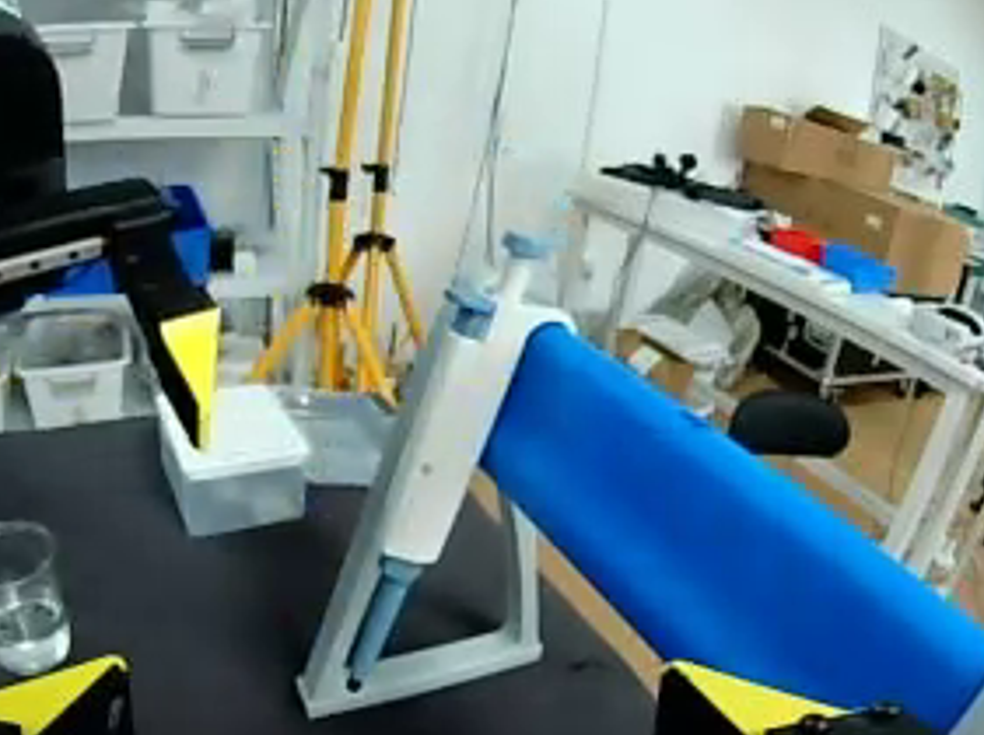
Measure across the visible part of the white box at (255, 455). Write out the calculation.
Actual span: about 11.1 cm
Endpoints: (167, 470), (305, 447)
Apparent span = sqrt((305 - 167)^2 + (470 - 447)^2) = 140 px
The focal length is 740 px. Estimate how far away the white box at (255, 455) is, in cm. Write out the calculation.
Depth = focal length * actual span / apparent span = 740 * 11.1 / 140 = 58.7 cm
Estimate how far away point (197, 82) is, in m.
1.550
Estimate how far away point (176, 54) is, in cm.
148.9
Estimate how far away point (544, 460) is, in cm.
28.0
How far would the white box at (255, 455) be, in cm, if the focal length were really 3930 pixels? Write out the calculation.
Depth = focal length * actual span / apparent span = 3930 * 11.1 / 140 = 311.6 cm
